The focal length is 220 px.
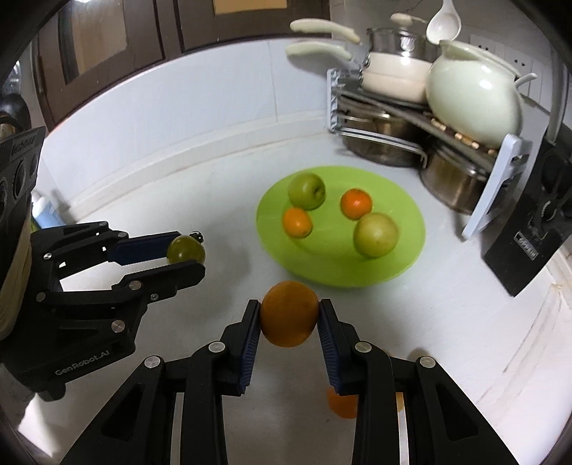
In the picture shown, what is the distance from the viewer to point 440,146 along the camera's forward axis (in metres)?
0.26

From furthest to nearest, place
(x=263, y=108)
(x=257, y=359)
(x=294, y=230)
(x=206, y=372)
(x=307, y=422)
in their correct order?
(x=263, y=108)
(x=294, y=230)
(x=257, y=359)
(x=307, y=422)
(x=206, y=372)

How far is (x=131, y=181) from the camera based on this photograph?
1.296ft

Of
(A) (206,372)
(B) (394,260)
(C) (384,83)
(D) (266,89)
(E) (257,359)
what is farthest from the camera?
(D) (266,89)

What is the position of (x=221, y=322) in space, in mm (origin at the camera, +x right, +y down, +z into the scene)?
(-69, 78, 208)

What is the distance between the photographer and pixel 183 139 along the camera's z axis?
0.40m

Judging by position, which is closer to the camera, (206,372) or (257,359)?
(206,372)

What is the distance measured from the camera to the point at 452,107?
17.4 cm

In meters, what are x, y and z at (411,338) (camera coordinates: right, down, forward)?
(0.120, 0.091, 0.179)

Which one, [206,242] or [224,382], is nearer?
[224,382]

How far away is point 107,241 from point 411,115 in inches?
15.01

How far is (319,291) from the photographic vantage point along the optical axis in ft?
0.74

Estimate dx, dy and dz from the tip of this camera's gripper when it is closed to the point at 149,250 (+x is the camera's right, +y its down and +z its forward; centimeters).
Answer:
(-10.0, -3.4, 0.4)

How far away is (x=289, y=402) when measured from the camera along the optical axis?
15.5 cm

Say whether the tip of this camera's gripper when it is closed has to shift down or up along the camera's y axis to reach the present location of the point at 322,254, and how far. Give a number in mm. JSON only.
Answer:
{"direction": "up", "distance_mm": 28}

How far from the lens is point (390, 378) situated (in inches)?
2.25

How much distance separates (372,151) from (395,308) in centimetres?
29.8

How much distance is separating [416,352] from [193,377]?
20.0cm

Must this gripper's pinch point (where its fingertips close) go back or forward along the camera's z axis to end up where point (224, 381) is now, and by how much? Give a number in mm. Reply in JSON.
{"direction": "back", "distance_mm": 66}

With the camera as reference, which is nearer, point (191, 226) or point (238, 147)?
point (191, 226)

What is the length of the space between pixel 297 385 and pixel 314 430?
0.05 meters

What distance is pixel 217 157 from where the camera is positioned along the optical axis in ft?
1.47

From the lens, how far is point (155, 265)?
0.26m

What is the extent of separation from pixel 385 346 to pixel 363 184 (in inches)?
9.46

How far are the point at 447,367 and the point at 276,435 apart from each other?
174 millimetres

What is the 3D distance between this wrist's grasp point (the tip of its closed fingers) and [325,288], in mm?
105

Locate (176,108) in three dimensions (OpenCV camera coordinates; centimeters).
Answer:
(-23.2, -28.2, 34.3)
